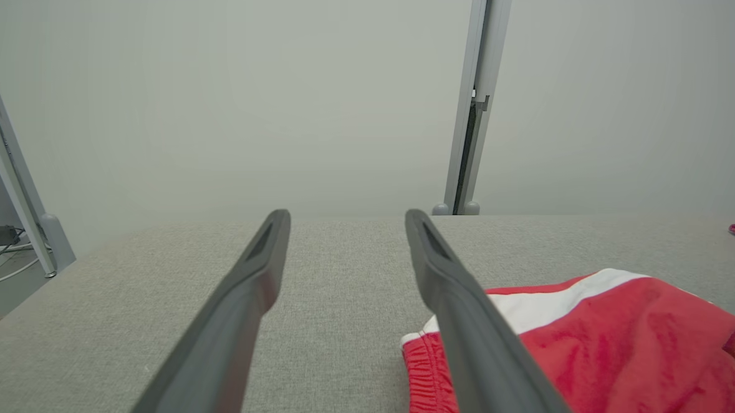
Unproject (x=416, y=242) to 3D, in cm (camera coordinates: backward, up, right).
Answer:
(-9.3, -1.1, 1.5)

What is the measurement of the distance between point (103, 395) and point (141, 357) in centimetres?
3.3

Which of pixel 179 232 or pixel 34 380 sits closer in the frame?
pixel 34 380

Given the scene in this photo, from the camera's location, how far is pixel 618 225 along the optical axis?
45.1 cm

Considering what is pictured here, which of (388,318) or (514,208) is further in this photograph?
(514,208)

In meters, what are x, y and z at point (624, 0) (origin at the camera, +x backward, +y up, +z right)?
(-0.616, 0.425, 0.531)

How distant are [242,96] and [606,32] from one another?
2.605 ft

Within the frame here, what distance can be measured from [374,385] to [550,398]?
185 mm

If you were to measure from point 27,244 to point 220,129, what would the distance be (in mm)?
879

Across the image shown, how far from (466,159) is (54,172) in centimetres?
105.3

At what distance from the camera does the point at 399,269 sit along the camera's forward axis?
0.332 meters

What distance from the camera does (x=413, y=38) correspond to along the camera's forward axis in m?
0.630

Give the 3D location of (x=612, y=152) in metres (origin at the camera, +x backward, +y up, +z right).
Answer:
(-0.762, 0.136, 0.618)

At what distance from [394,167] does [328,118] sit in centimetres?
19.4

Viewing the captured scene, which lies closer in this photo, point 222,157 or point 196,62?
point 196,62

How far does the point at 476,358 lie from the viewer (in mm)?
62

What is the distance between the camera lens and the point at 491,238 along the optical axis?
39.9 centimetres

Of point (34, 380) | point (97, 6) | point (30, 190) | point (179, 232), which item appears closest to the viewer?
point (34, 380)

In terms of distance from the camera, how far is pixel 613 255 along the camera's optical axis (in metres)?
0.369

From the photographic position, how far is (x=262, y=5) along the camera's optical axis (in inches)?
23.34

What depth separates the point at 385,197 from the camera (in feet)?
2.556

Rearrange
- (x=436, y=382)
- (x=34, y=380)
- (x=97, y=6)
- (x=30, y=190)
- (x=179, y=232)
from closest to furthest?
(x=436, y=382), (x=34, y=380), (x=179, y=232), (x=97, y=6), (x=30, y=190)

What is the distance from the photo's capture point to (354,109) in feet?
2.246
